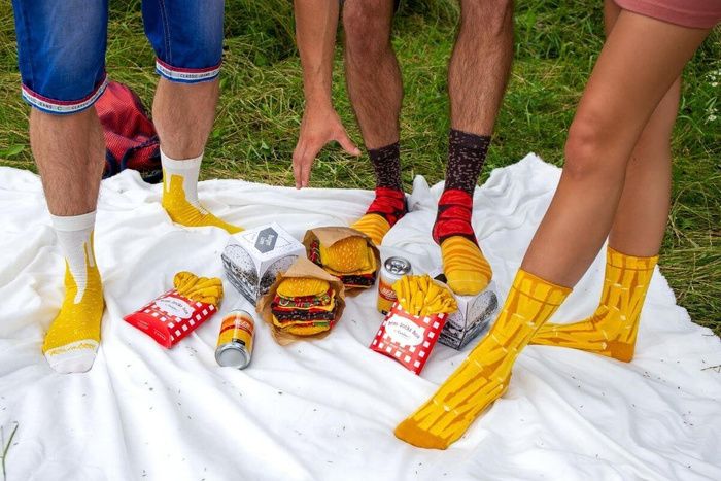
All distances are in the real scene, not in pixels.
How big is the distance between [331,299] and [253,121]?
4.76ft

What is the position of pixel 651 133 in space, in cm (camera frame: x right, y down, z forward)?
(60, -22, 145)

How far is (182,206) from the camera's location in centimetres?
205

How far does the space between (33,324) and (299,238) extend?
2.38ft

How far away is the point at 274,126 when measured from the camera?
2.87 metres

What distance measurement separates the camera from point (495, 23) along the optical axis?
77.2 inches

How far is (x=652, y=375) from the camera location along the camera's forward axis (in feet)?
5.33

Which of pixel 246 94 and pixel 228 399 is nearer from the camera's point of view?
pixel 228 399

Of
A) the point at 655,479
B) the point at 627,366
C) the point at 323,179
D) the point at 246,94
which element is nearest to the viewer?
the point at 655,479

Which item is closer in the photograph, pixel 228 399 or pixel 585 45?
pixel 228 399

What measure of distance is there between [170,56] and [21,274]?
26.1 inches

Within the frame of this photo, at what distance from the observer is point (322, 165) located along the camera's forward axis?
103 inches

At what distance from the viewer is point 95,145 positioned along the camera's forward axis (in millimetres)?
1657

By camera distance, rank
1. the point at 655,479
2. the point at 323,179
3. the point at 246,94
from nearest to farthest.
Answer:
the point at 655,479
the point at 323,179
the point at 246,94

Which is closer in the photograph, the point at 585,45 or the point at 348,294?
the point at 348,294

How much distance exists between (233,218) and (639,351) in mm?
1204

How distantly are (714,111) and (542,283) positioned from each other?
1907mm

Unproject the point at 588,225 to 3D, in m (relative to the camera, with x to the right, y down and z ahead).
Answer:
(0.41, -0.03, 1.28)

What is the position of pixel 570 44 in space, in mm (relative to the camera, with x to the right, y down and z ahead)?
(1025, -957, 3461)

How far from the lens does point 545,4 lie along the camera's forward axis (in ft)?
12.5

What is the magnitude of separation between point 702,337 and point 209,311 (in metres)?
1.20

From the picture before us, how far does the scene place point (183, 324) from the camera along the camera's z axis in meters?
1.61

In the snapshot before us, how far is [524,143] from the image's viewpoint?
9.15 feet
